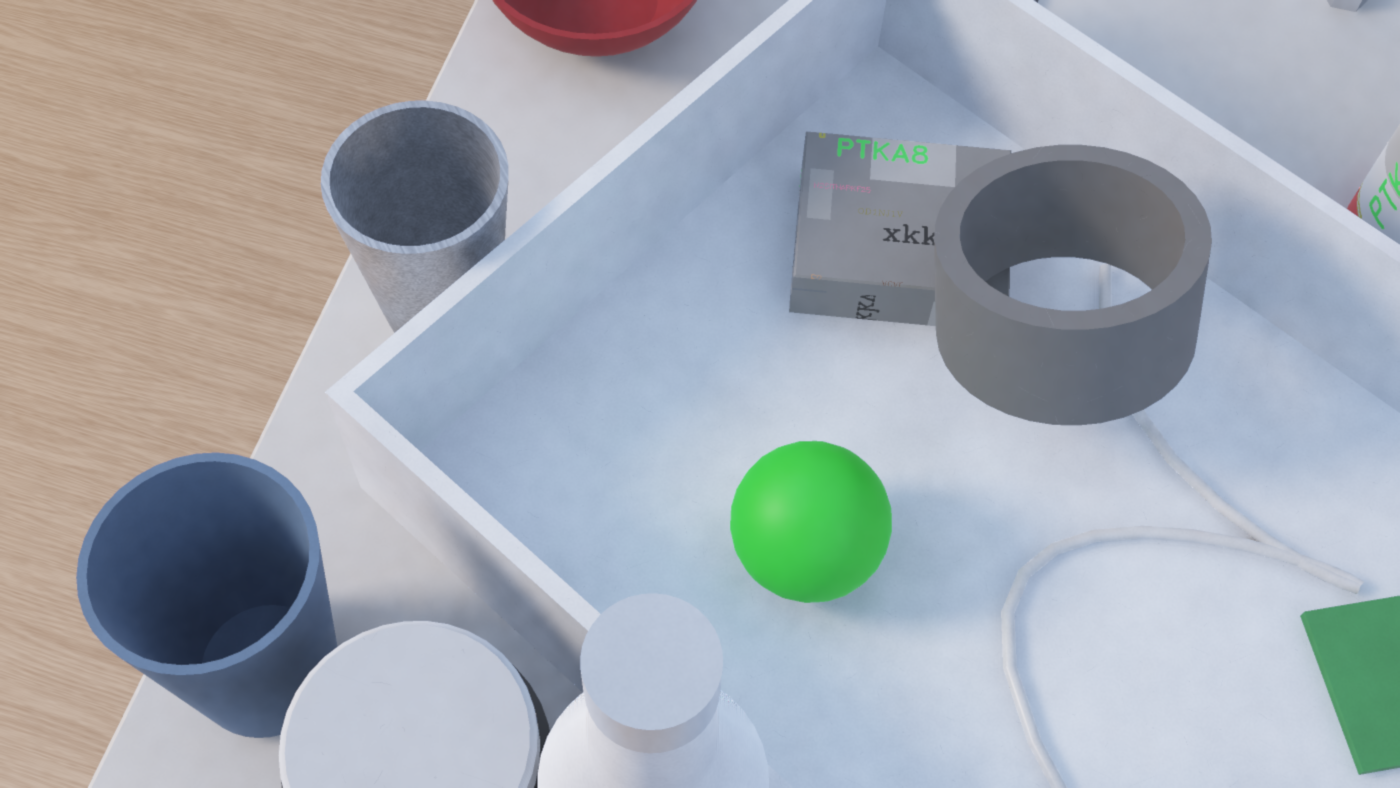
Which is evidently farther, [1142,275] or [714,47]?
[714,47]

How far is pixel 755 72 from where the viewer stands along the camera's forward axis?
0.640m

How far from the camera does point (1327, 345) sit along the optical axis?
25.35 inches

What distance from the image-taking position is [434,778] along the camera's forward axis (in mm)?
456

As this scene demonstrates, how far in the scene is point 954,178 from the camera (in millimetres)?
655

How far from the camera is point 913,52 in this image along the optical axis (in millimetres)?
706

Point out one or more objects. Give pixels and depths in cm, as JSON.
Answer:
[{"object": "ball", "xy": [811, 521], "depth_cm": 55.5}, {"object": "cup", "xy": [416, 200], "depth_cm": 63.6}]

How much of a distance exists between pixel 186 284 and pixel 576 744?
1096 millimetres

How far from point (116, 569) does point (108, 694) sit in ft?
2.567

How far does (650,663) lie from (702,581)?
25.4 cm

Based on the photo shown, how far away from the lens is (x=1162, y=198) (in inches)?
22.95

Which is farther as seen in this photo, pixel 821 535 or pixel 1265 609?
pixel 1265 609

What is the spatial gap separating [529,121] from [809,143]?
0.123m

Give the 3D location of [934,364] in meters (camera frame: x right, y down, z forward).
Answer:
(0.091, -0.011, 0.646)

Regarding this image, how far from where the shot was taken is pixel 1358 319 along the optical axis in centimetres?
62.2

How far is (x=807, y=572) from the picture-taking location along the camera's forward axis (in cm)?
55.9

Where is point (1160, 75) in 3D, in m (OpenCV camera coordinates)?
(0.200, -0.138, 0.720)
